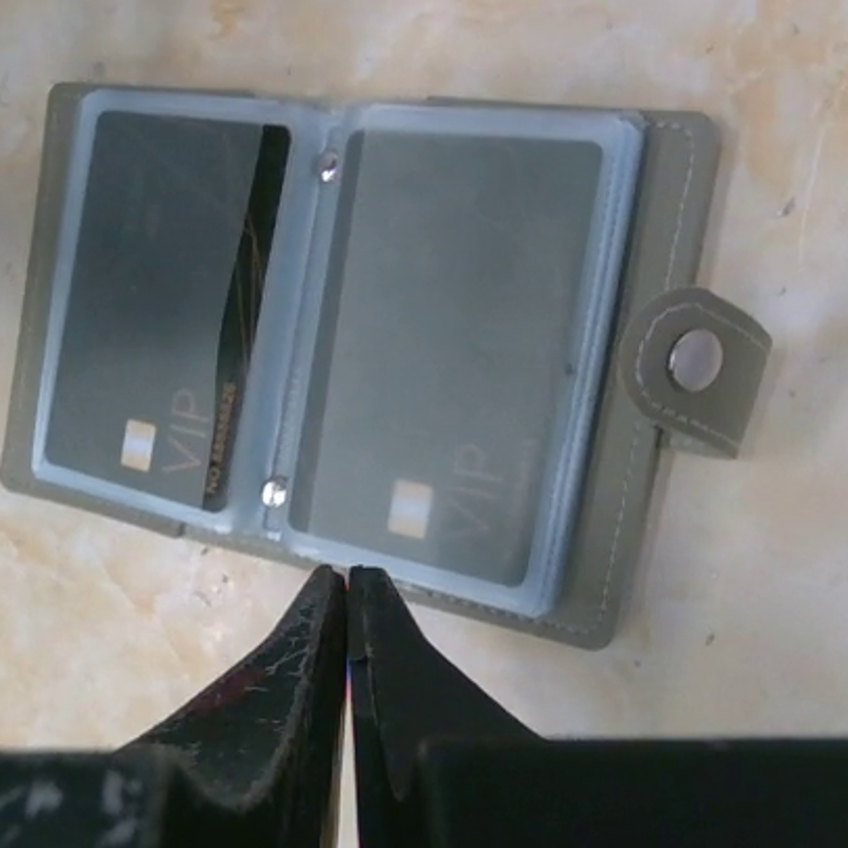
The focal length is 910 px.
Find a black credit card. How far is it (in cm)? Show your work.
Pixel: (186, 174)
Opposite edges: (129, 484), (195, 120)
Size in the image = √((195 - 129)² + (484 - 120)²) = 370 px
Physical size ≈ 8.4 cm
Distance from the camera = focal length × physical size / size in the image = 910 × 8.4 / 370 = 20.7 cm
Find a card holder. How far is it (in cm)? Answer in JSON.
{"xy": [316, 389], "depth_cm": 19.2}
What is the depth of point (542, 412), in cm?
17.3
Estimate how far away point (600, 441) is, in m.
0.169
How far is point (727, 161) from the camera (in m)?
0.169
